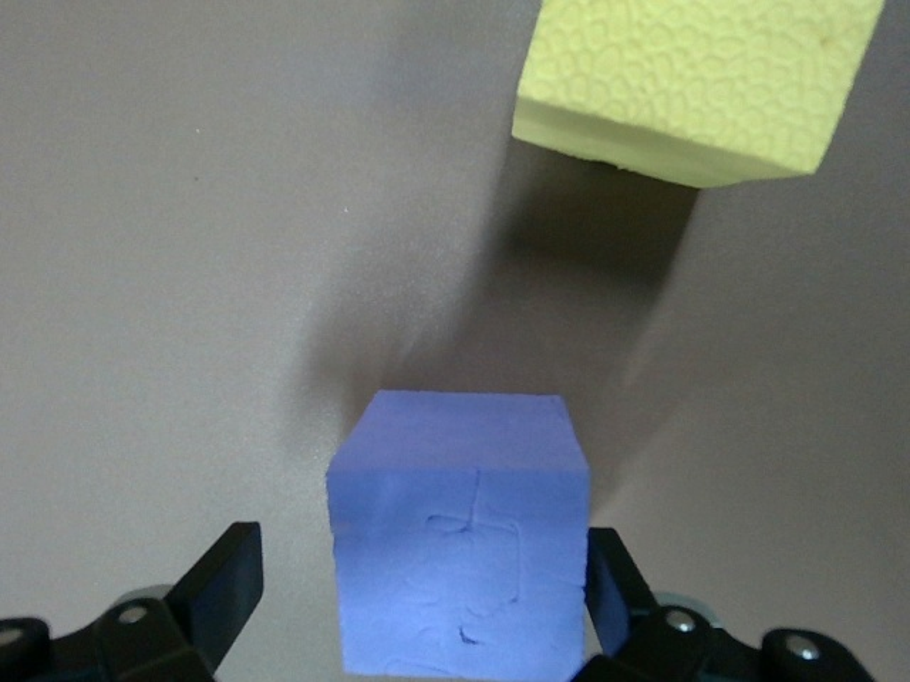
### Does reaching the blue block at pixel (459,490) mean moving the hand left or right?
right

### in gripper frame, up/down to the blue block in metres? Count down as positive.
-0.03

